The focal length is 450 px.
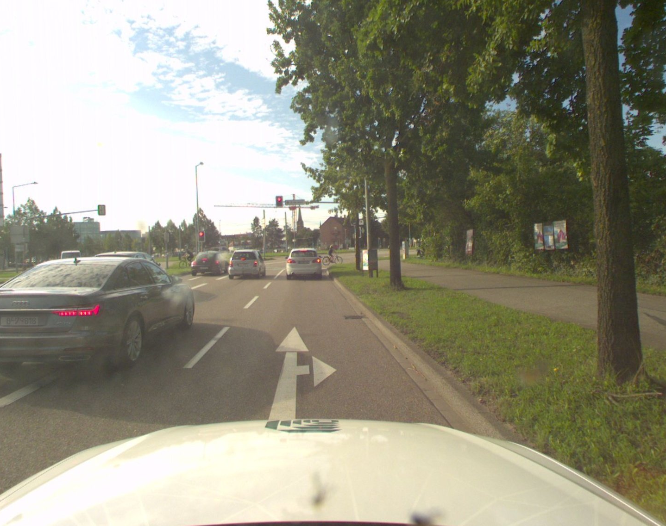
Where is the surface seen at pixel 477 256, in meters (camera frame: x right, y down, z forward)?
(6.51, -0.31, 21.35)

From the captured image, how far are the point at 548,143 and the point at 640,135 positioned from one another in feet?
25.9

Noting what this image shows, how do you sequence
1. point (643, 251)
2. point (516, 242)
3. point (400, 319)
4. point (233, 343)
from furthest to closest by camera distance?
point (516, 242) → point (643, 251) → point (400, 319) → point (233, 343)

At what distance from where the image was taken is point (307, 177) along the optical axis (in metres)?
22.7

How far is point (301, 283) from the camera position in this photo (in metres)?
20.0

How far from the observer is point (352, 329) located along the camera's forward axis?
28.7ft

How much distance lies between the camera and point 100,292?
17.1 feet

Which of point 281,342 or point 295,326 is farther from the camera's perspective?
point 295,326

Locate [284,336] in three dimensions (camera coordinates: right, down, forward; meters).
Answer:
(-0.92, 1.30, 8.07)

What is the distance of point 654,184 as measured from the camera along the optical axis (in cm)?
1186

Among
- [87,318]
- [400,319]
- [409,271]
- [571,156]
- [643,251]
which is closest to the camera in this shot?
[87,318]

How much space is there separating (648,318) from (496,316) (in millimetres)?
2330

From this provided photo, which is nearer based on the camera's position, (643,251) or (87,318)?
(87,318)

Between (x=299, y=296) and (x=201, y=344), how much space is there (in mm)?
7549

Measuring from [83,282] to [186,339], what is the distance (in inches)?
124

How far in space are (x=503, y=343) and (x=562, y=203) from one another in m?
10.6

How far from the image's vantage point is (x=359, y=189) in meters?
24.0

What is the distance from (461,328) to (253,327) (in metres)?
3.96

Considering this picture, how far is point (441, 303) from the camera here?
36.1 feet

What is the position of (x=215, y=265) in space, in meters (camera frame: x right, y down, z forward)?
(-7.25, 0.16, 26.56)

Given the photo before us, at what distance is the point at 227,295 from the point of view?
15368mm

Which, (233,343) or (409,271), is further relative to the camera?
(409,271)

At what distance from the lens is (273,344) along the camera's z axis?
7.34 metres
